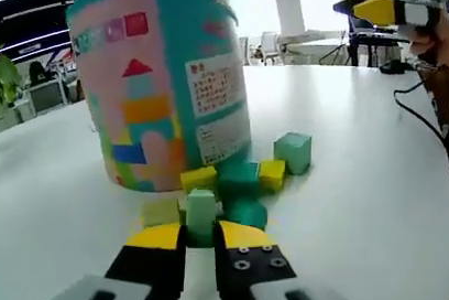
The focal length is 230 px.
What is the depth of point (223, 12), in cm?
20.1
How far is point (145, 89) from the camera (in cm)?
19.0
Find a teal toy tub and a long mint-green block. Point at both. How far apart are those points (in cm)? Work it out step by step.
Teal toy tub: at (157, 75), depth: about 18.7 cm
Long mint-green block: at (200, 212), depth: about 12.0 cm
Difference in the image plane: about 9.4 cm
Depth difference = 18.7 - 12.0 = 6.7 cm
Straight-line distance = sqrt(difference in the image plane^2 + depth difference^2) = sqrt(9.4^2 + 6.7^2) = 11.5 cm
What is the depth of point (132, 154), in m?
0.214
